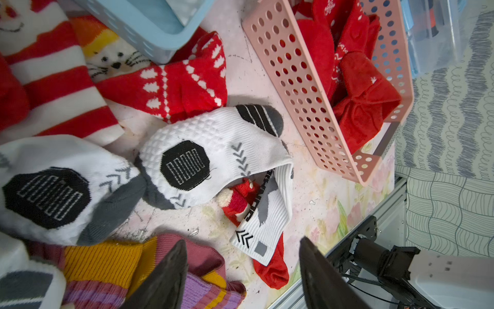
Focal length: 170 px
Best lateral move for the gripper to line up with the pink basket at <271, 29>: right.
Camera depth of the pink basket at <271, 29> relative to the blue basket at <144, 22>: farther.
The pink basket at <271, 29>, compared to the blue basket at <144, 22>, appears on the right side in the image.
